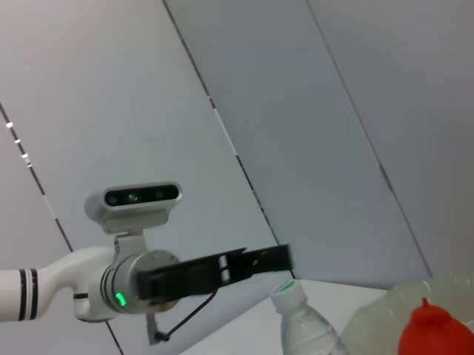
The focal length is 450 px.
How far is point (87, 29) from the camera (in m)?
0.88
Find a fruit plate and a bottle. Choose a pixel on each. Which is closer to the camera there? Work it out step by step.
Fruit plate: at (372, 333), depth ≈ 56.8 cm
Bottle: at (308, 334), depth ≈ 41.5 cm
Comparison: 41.5 < 56.8
Closer: bottle
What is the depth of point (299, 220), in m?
0.90
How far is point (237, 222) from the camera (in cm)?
97.8
